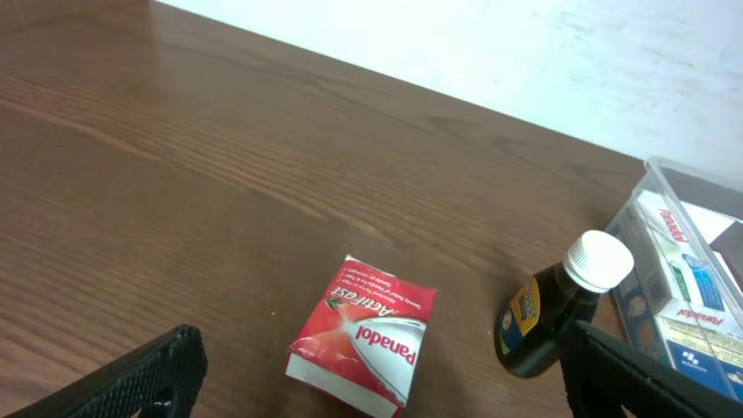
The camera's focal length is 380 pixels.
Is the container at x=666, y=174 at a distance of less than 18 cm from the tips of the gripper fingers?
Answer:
nope
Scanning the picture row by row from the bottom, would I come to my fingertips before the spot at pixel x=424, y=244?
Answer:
Yep.
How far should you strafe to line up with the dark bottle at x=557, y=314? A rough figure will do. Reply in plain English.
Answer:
The side offset from the fingertips to the dark bottle at x=557, y=314 works out to 11 cm to the right.
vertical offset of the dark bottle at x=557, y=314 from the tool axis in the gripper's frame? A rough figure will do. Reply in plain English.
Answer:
For the arm to point straight at the dark bottle at x=557, y=314, its up/down shift in the end effector's frame is 8 cm down.
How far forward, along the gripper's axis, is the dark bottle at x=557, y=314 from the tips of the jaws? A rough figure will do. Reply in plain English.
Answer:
The fingertips would come level with the dark bottle at x=557, y=314 after a forward move of 10 cm.
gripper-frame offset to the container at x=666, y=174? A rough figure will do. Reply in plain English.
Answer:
In the end effector's frame, the offset from the fingertips to the container at x=666, y=174 is 27 cm to the right, 5 cm down and 26 cm forward.
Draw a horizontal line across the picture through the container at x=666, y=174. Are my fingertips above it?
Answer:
Nope.
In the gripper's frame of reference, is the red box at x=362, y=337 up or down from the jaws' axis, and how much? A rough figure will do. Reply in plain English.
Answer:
The gripper's vertical error to the red box at x=362, y=337, expressed in its own frame, is 9 cm down.
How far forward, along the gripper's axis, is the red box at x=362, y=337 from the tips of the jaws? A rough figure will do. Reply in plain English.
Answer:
To be level with the red box at x=362, y=337, the gripper must still advance 10 cm.
